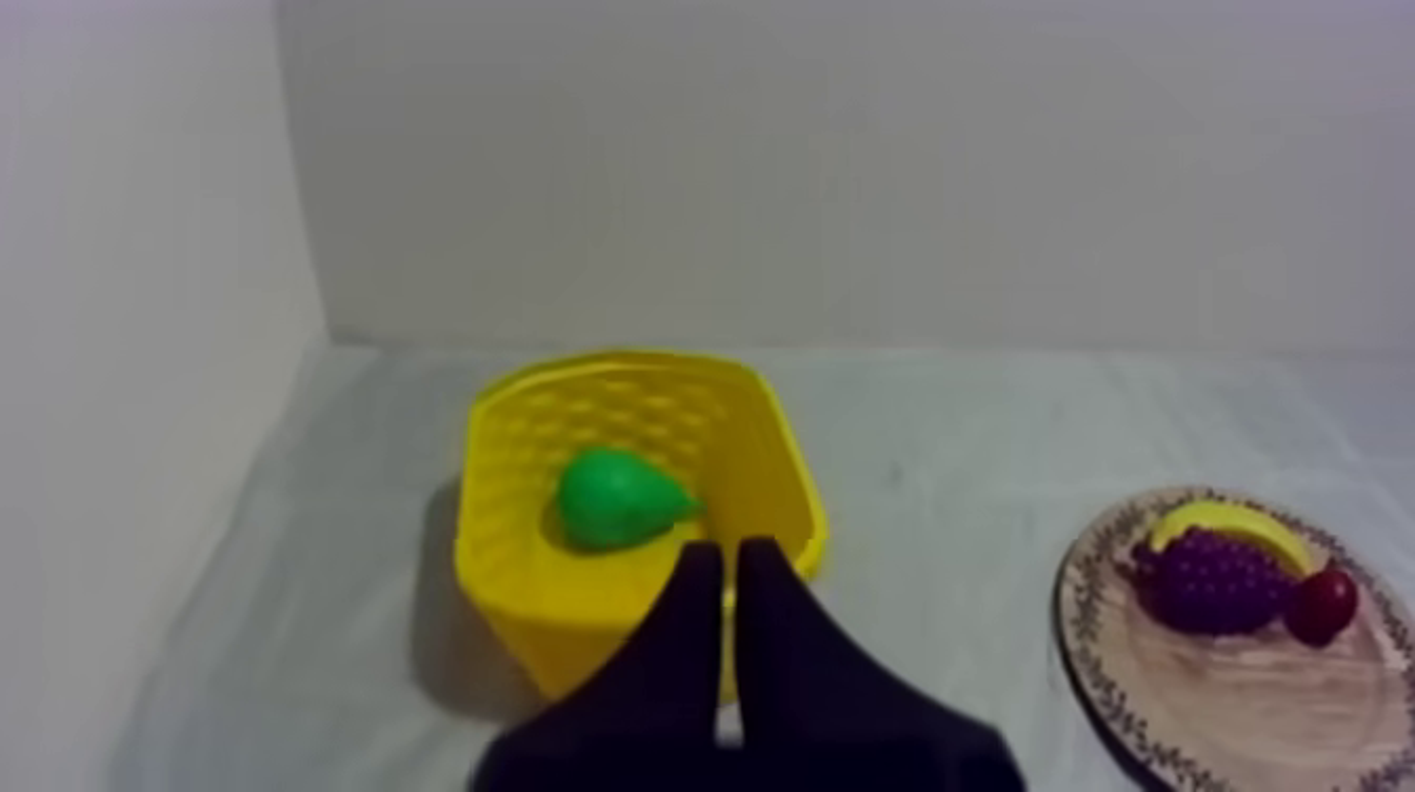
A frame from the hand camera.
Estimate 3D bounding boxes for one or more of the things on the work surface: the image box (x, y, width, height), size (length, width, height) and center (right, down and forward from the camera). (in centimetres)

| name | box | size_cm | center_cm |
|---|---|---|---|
| yellow plastic basket | [455, 352, 373, 347] | [23.9, 19.3, 11.2] | [-4.5, 8.3, 48.5] |

